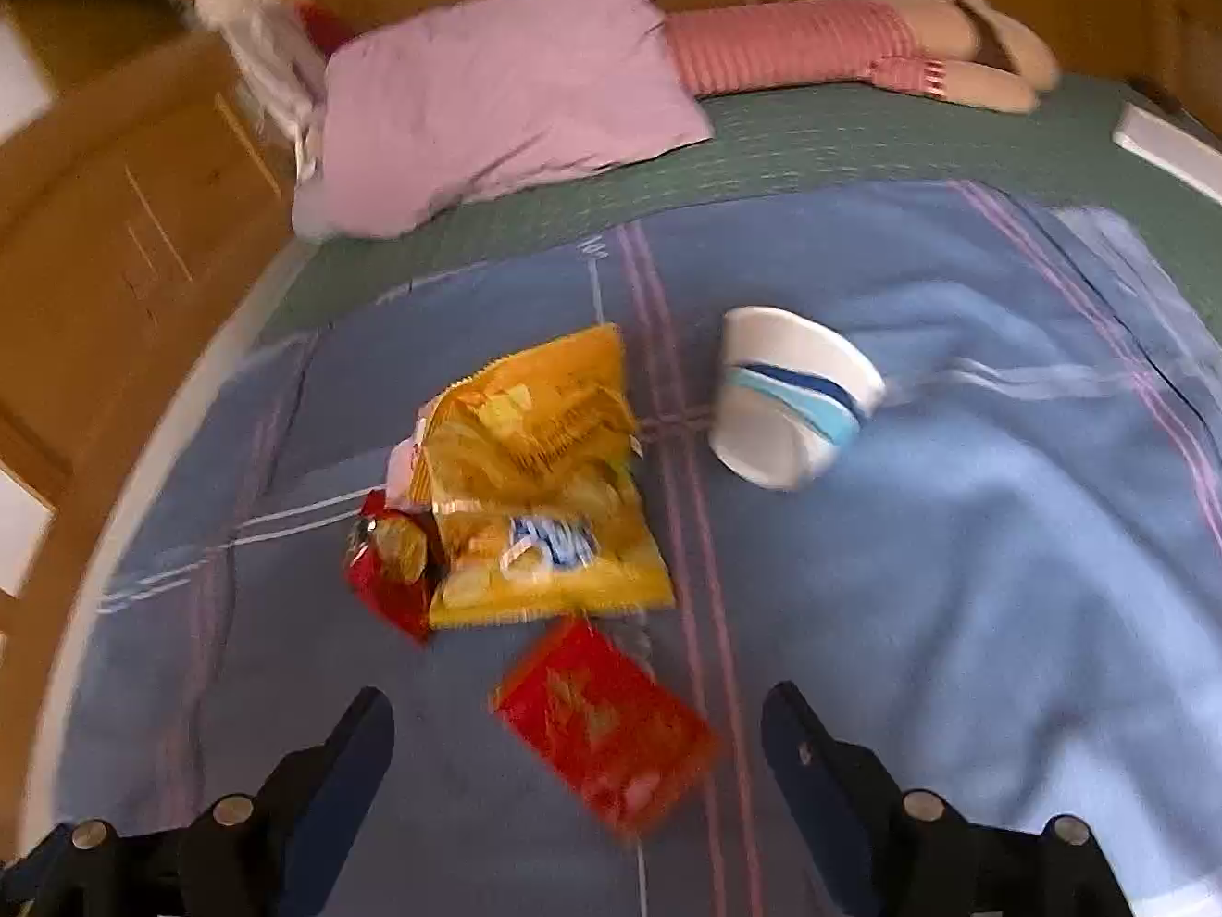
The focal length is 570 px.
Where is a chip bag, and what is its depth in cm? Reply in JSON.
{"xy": [521, 474], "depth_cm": 24.8}
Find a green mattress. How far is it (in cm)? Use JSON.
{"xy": [788, 140], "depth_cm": 50.2}
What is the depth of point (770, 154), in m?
0.489
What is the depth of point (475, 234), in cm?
55.2
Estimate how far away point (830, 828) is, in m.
0.075
